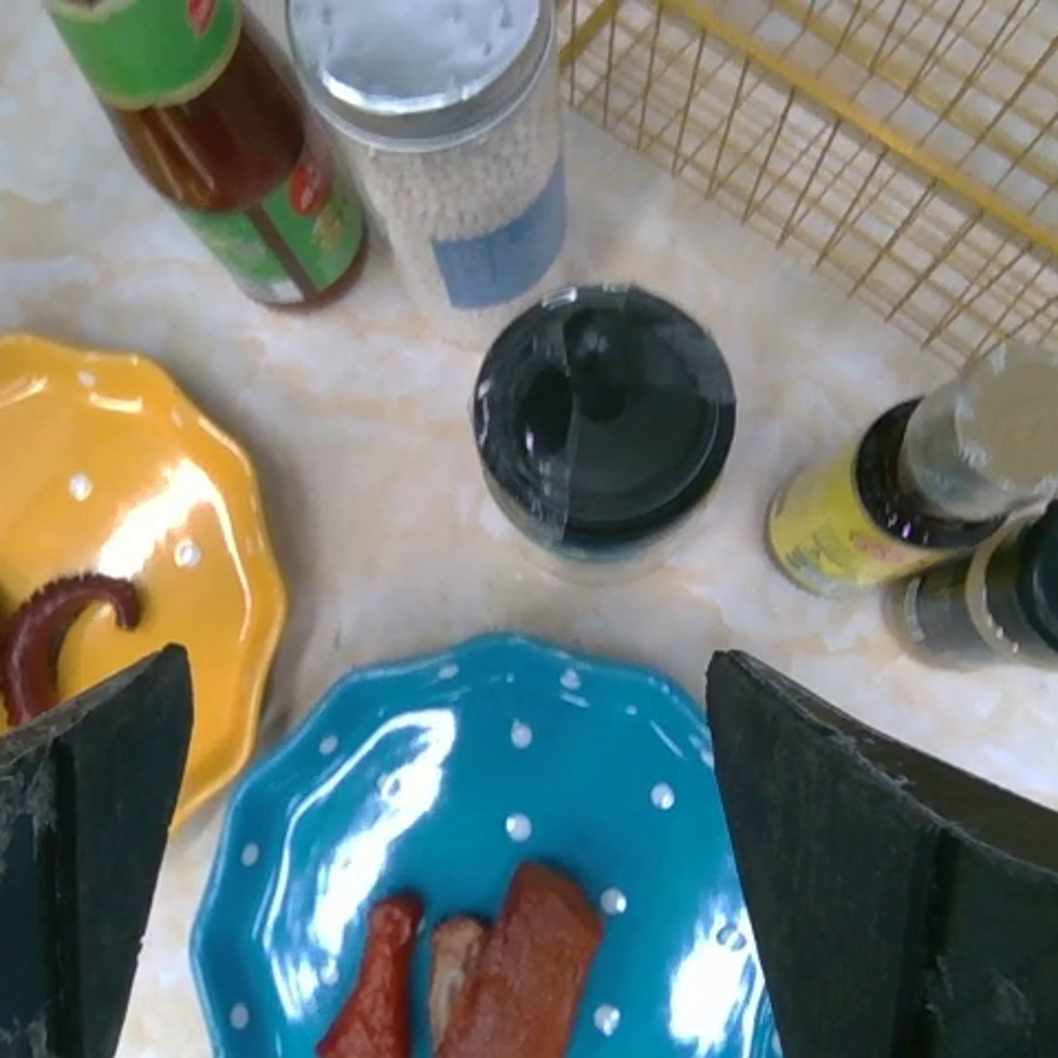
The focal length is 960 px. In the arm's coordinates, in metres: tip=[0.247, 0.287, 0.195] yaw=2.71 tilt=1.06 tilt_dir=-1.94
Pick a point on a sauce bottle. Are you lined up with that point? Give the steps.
Sauce bottle: pixel (177, 56)
Going straight down, the gripper lands at: (516, 694)
Error right in the image ≈ -0.068 m
Error up in the image ≈ 0.140 m
Image right, in the arm's axes = (cos(yaw), sin(yaw)) = (cos(2.71), sin(2.71)) = (-0.908, 0.418)
Image up, in the arm's axes = (-sin(yaw), cos(yaw)) = (-0.418, -0.908)
Move = error right × image right + error up × image up = -0.068 × (-0.908, 0.418) + 0.140 × (-0.418, -0.908) = (0.003, -0.156) m
Goal = tip + move = (0.247, 0.287) + (0.003, -0.156) = (0.250, 0.131) m
Length of the move = √(0.003² + (-0.156)²) = 0.156 m
Lined up (within 0.02 m)? 0.156 ≥ 0.02, so no
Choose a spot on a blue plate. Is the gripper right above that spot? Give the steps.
Blue plate: pixel (508, 750)
Going straight down, the gripper lands at: (516, 694)
Error right in the image ≈ -0.004 m
Error up in the image ≈ -0.018 m
Image right, in the arm's axes = (cos(yaw), sin(yaw)) = (cos(2.71), sin(2.71)) = (-0.908, 0.418)
Image up, in the arm's axes = (-sin(yaw), cos(yaw)) = (-0.418, -0.908)
Move = error right × image right + error up × image up = -0.004 × (-0.908, 0.418) + (-0.018) × (-0.418, -0.908) = (0.011, 0.015) m
Goal = tip + move = (0.247, 0.287) + (0.011, 0.015) = (0.258, 0.302) m
Length of the move = √(0.011² + 0.015²) = 0.019 m
Lined up (within 0.02 m)? 0.019 < 0.02, so yes
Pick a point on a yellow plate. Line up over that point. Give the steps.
Yellow plate: pixel (27, 463)
Going straight down, the gripper lands at: (516, 694)
Error right in the image ≈ -0.178 m
Error up in the image ≈ 0.083 m
Image right, in the arm's axes = (cos(yaw), sin(yaw)) = (cos(2.71), sin(2.71)) = (-0.908, 0.418)
Image up, in the arm's axes = (-sin(yaw), cos(yaw)) = (-0.418, -0.908)
Move = error right × image right + error up × image up = -0.178 × (-0.908, 0.418) + 0.083 × (-0.418, -0.908) = (0.127, -0.150) m
Goal = tip + move = (0.247, 0.287) + (0.127, -0.150) = (0.374, 0.137) m
Length of the move = √(0.127² + (-0.150)²) = 0.197 m
Lined up already (within 0.02 m)? 0.197 ≥ 0.02, so no
